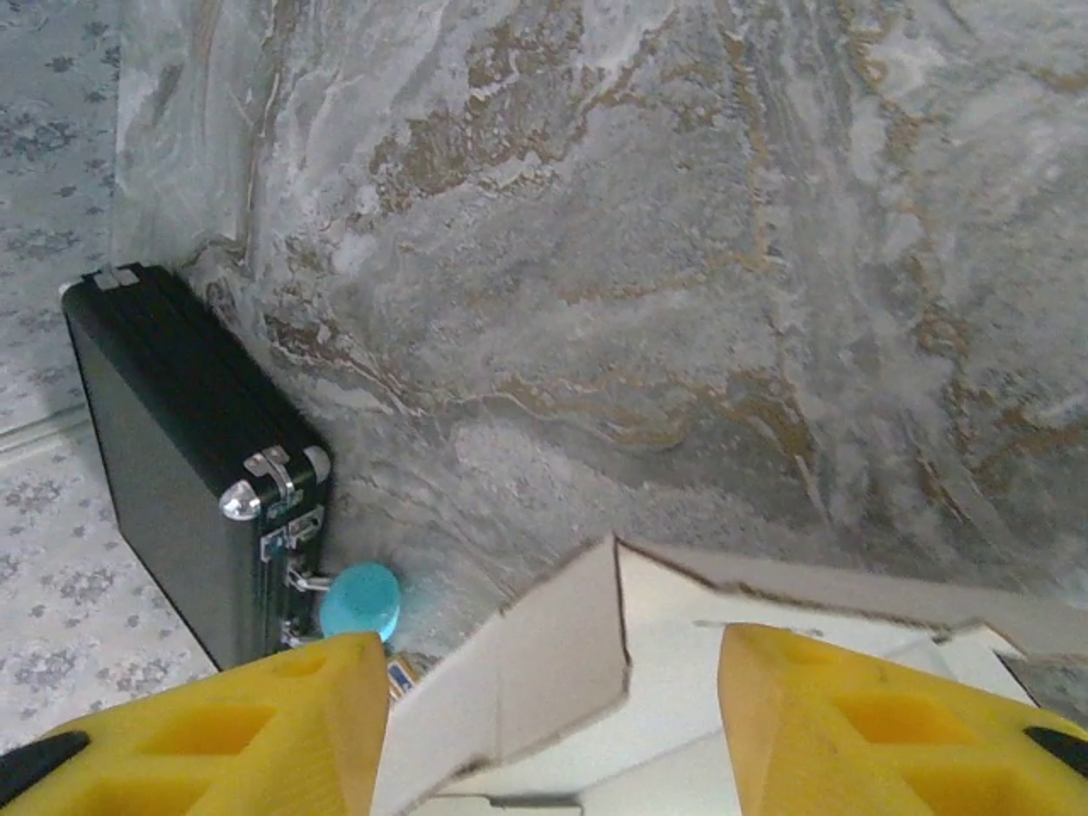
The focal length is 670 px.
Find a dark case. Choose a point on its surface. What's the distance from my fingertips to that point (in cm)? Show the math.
Where the fingertips would meet: at (553, 660), depth: about 9.3 cm
Dark case: at (216, 468), depth: about 35.5 cm
Ahead = object depth - fingertip depth = 35.5 - 9.3 = 26.2 cm
Right of the fingertips: about -17.8 cm
Down from the fingertips: about -0.3 cm
Distance = sqrt(ahead^2 + right^2 + down^2) = sqrt(26.2^2 + (-17.8)^2 + (-0.3)^2) = 31.7 cm
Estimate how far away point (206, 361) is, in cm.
39.8
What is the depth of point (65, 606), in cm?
69.3
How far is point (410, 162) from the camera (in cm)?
24.8
